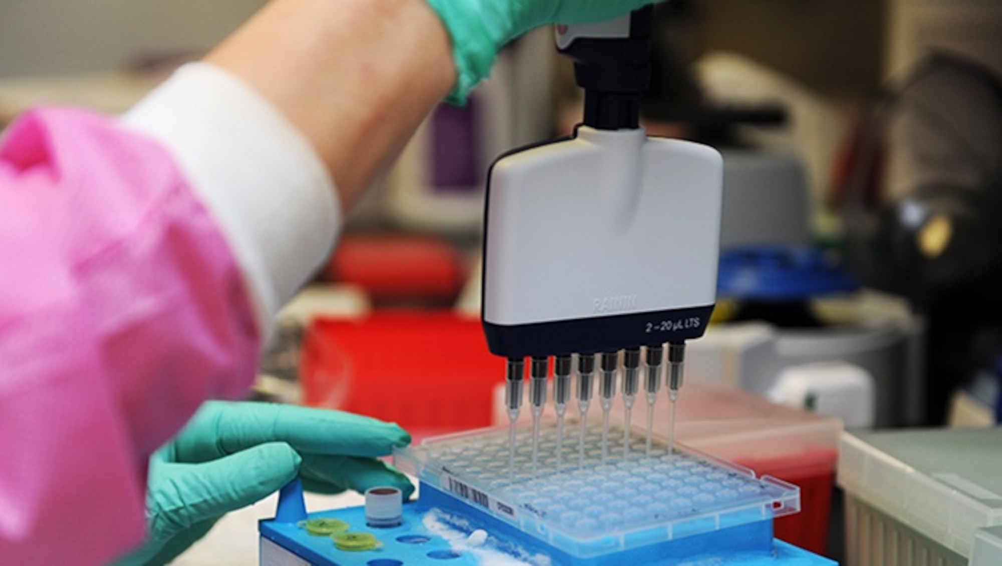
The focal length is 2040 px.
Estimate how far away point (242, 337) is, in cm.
65.9
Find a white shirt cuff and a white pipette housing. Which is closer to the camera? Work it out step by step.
White shirt cuff: pixel (246, 177), depth ≈ 65.3 cm
White pipette housing: pixel (602, 221), depth ≈ 78.7 cm
Comparison: 65.3 < 78.7
Closer to the camera: white shirt cuff
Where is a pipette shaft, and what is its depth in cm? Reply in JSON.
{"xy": [513, 404], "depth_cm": 82.3}
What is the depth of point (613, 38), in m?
0.796
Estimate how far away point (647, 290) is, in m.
0.802
